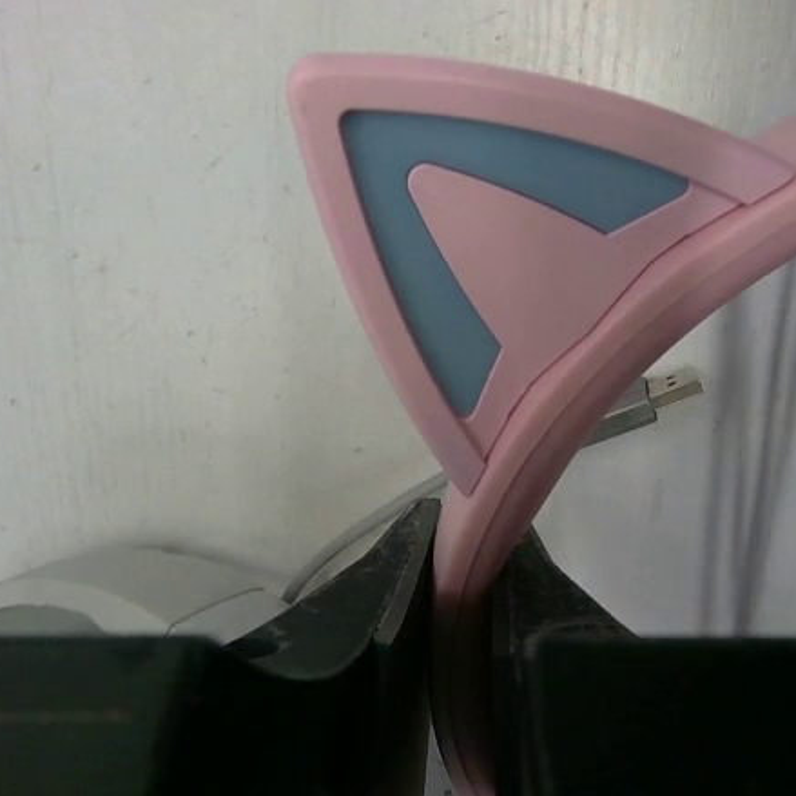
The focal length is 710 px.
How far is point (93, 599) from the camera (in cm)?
17.3
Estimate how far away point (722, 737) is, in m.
0.031
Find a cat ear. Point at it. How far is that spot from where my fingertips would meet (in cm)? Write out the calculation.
Where the fingertips would meet: at (470, 522), depth ≈ 14.9 cm
Cat ear: at (495, 203), depth ≈ 8.1 cm
Ahead = object depth - fingertip depth = 8.1 - 14.9 = -6.8 cm
Right of the fingertips ≈ 0.5 cm
Down from the fingertips ≈ -4.4 cm
Straight-line distance = sqrt(ahead^2 + right^2 + down^2) = sqrt((-6.8)^2 + 0.5^2 + (-4.4)^2) = 8.1 cm
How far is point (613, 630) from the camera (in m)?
0.084
